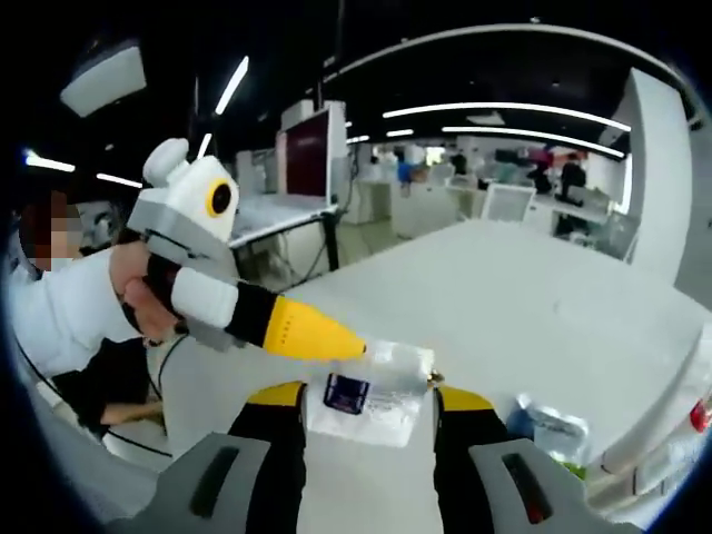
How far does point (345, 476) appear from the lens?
0.15 meters

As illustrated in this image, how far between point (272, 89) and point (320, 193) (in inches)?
150.14

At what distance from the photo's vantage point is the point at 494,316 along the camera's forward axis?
347 millimetres

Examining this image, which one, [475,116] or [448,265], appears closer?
[448,265]

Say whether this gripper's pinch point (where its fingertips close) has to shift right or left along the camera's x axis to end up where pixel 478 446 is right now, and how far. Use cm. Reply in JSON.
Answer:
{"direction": "right", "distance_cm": 2.0}

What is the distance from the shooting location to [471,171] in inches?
140.31

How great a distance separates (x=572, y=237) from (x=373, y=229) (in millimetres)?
2456

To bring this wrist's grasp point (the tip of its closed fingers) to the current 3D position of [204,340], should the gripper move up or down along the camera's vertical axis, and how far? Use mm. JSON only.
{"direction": "up", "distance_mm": 20}

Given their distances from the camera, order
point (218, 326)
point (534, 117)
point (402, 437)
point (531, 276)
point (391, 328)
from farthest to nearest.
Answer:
point (534, 117) > point (531, 276) > point (391, 328) > point (402, 437) > point (218, 326)

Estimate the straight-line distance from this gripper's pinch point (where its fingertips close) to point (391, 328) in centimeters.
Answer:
21.6

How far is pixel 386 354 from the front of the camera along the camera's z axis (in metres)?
0.12

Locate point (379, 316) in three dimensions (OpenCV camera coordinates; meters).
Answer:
(0.014, 0.061, 0.372)

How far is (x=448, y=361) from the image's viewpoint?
275 millimetres

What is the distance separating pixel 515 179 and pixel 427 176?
5.941 feet

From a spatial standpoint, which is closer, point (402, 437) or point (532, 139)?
point (402, 437)

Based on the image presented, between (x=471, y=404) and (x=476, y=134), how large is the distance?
4463 mm

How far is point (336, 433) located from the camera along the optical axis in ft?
0.37

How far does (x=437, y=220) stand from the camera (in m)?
2.47

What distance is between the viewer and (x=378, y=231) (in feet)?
10.17

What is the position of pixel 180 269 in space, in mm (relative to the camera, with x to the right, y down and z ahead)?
(-86, -4, 81)

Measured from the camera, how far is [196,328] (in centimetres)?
10.0

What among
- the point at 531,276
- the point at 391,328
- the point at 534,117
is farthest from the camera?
the point at 534,117

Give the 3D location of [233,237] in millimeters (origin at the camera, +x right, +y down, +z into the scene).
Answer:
(-274, -81, 406)

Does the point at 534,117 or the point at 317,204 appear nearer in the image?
the point at 317,204

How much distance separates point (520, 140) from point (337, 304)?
4.30 meters

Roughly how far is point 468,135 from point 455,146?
0.34 metres

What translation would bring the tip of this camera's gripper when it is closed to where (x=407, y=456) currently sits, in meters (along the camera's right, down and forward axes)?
(0.022, 0.107, 0.040)
